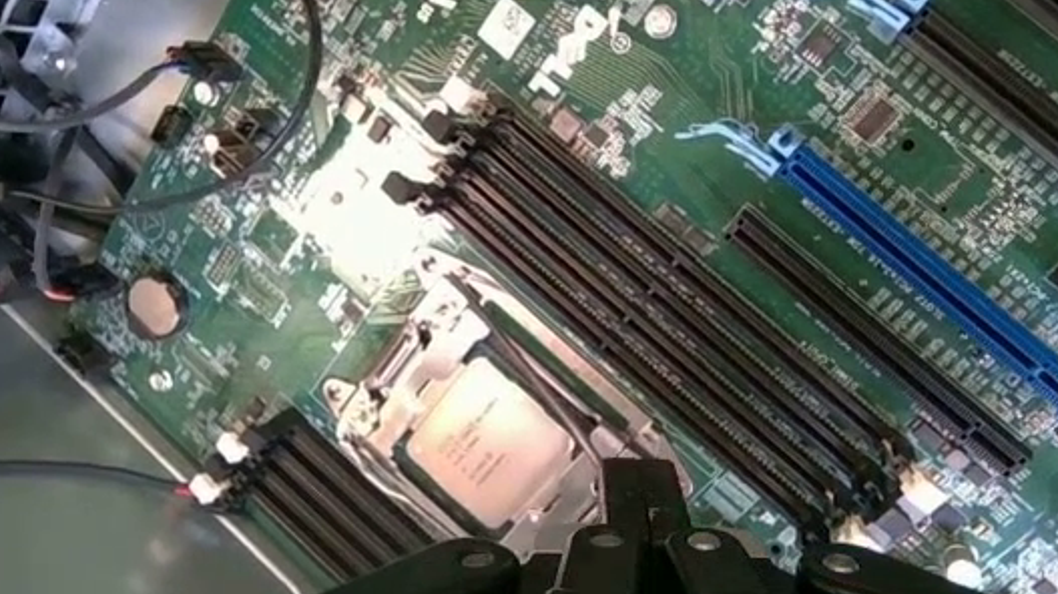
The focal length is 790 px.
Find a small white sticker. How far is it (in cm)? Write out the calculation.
Pixel: (508, 23)
Edge pixels: (492, 47), (520, 6)
Size in pixels = √((520 − 492)² + (47 − 6)²) = 50 px
True size ≈ 1.3 cm
Depth = focal length × true size ÷ size in pixels = 790 × 1.3 ÷ 50 = 20.5 cm
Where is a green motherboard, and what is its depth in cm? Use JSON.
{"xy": [290, 269], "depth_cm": 24.6}
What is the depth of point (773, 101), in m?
0.194
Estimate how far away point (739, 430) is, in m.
0.210
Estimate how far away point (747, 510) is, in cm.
21.7
